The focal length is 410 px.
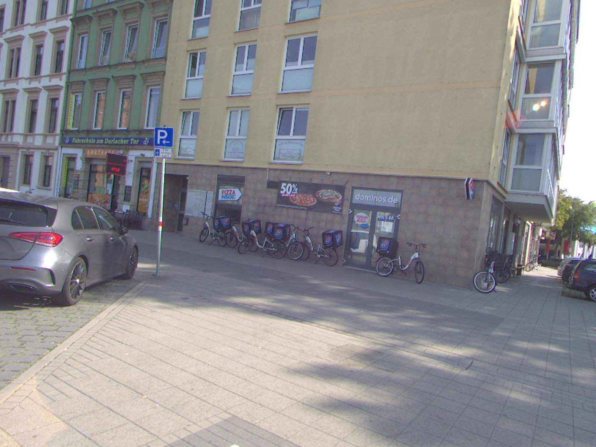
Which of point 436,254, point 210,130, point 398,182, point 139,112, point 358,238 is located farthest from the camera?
point 139,112

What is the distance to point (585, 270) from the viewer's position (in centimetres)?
1410

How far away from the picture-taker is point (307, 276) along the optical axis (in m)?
11.6

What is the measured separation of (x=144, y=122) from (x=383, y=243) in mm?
14821

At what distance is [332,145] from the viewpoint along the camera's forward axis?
49.2ft

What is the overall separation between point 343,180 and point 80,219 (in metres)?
9.84

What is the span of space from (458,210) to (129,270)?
9.35m

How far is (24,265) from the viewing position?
16.9 ft

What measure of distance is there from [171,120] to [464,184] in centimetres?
1405

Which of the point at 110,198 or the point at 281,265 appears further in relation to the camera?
the point at 110,198

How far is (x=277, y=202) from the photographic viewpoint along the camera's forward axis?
16.3 metres

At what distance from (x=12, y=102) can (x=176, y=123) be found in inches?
683

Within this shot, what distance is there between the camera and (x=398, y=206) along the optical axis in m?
13.5

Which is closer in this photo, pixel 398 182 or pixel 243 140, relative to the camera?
pixel 398 182

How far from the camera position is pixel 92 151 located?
23.6 metres

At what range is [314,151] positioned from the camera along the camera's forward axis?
15.4m

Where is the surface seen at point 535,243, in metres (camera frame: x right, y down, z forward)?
(20.37, 1.66, 33.41)

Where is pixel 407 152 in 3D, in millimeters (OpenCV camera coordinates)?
(3644, -2271, 13322)

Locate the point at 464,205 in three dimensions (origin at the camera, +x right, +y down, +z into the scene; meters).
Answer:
(5.17, -0.53, 12.26)

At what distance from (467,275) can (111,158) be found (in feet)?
57.8

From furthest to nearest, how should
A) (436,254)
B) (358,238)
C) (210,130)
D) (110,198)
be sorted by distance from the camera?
(110,198) > (210,130) > (358,238) > (436,254)

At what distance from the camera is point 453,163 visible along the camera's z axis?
12437 millimetres

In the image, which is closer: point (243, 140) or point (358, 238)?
point (358, 238)
